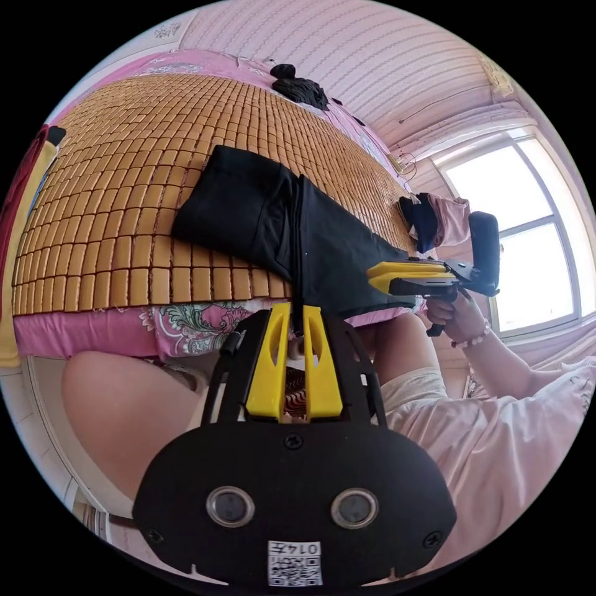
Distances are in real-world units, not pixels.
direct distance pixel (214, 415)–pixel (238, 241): 180mm
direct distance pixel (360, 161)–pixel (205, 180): 707mm
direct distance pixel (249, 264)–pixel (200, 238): 68mm
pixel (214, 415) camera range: 58mm
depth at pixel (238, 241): 189mm
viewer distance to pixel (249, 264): 211mm
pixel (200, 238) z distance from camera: 169mm
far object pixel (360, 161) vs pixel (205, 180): pixel (360, 161)
